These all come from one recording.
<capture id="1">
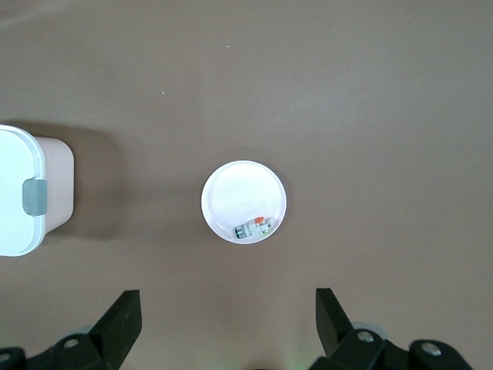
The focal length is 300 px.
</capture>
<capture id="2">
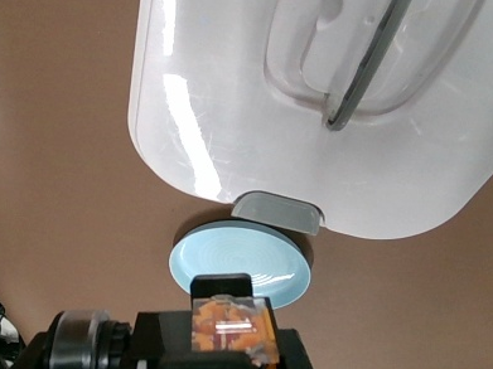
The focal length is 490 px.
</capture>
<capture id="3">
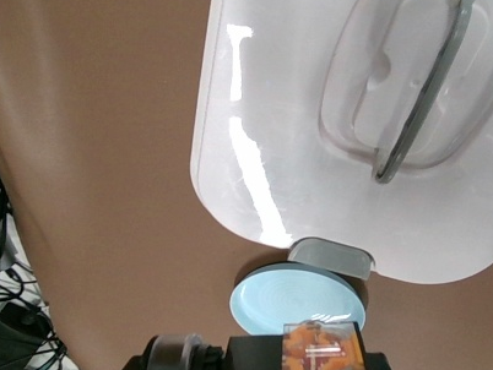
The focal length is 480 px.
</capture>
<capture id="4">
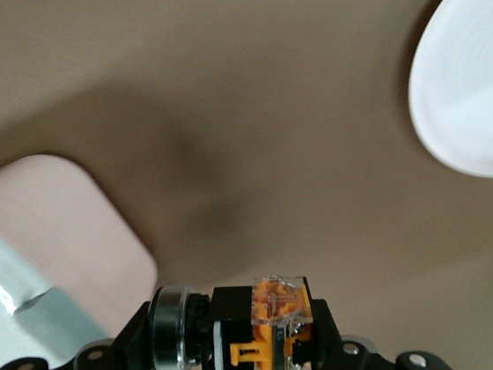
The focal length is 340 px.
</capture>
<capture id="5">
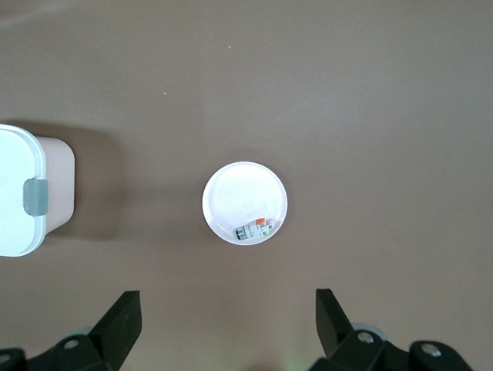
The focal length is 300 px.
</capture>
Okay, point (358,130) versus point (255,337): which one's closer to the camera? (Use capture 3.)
Point (255,337) is the nearer one.
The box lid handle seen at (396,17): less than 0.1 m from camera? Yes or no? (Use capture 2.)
No.
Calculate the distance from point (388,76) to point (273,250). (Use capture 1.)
It comes to 0.445 m.
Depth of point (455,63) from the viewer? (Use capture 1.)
It's 0.601 m away.
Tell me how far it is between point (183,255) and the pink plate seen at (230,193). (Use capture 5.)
I get 0.184 m.
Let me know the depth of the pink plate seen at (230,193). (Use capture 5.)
Somewhere near 0.657 m.
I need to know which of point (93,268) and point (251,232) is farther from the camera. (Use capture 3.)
Point (93,268) is the farther one.
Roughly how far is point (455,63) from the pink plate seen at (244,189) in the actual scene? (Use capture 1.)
It's about 0.505 m.
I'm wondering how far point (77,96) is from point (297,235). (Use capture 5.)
~0.569 m
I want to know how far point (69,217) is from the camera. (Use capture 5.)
Point (69,217) sits about 0.681 m away.
